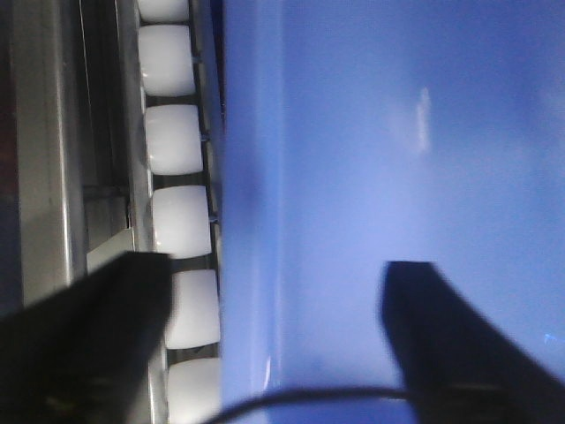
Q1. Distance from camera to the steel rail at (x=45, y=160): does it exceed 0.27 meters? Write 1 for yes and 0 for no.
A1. 0

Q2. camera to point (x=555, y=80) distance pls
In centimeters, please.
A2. around 24.0 centimeters

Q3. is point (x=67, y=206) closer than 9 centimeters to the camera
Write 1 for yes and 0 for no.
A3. 0

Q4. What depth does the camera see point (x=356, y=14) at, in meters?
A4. around 0.232 meters

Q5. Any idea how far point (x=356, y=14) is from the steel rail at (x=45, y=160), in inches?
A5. around 6.8 inches

